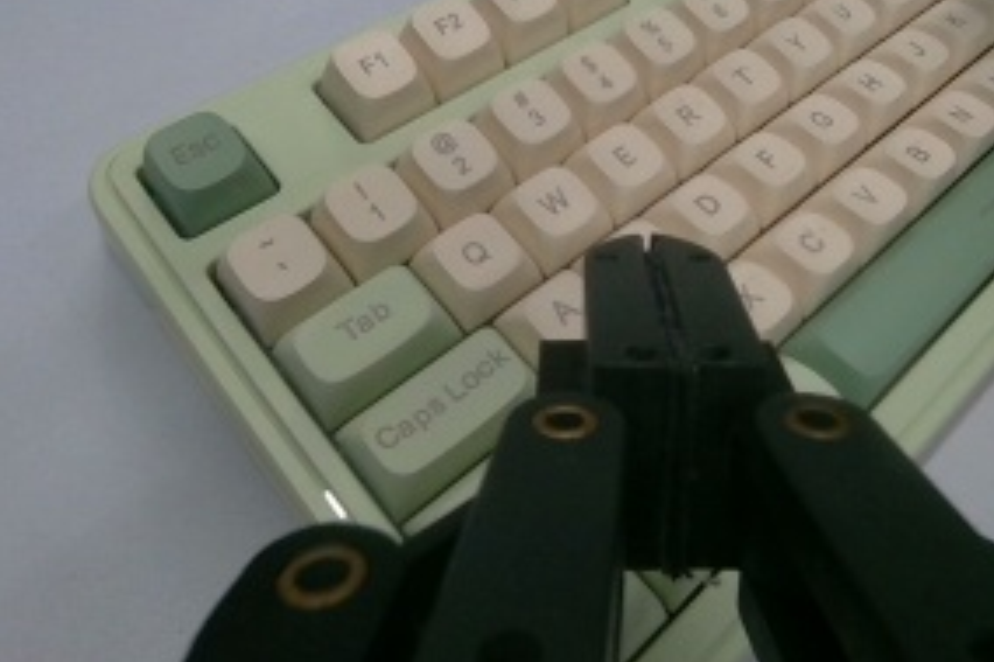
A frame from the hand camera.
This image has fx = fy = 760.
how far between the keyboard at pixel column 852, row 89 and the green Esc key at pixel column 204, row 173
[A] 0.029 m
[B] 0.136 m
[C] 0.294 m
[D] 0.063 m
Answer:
B
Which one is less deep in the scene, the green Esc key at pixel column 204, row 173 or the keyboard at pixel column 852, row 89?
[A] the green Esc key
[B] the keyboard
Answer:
A
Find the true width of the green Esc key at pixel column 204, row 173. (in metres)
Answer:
0.020 m
